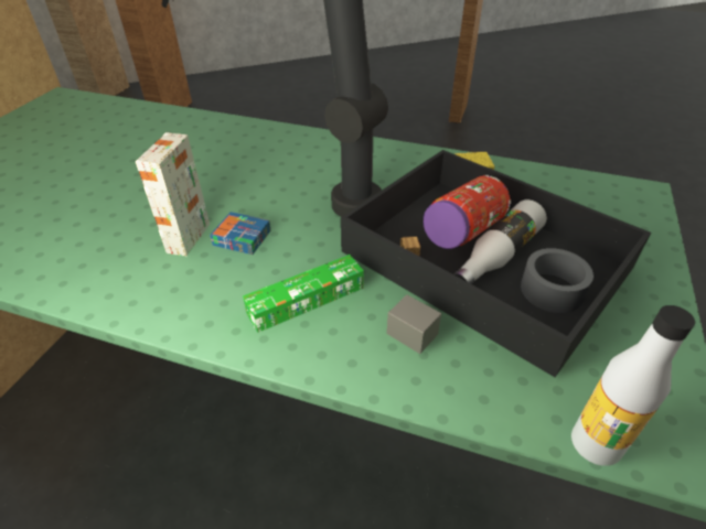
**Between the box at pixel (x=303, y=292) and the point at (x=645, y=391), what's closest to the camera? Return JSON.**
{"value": "point at (x=645, y=391)"}

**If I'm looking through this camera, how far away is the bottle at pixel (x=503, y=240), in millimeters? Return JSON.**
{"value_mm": 814}

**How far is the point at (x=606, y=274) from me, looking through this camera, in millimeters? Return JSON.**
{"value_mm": 836}

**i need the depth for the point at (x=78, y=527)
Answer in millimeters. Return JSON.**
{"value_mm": 1200}

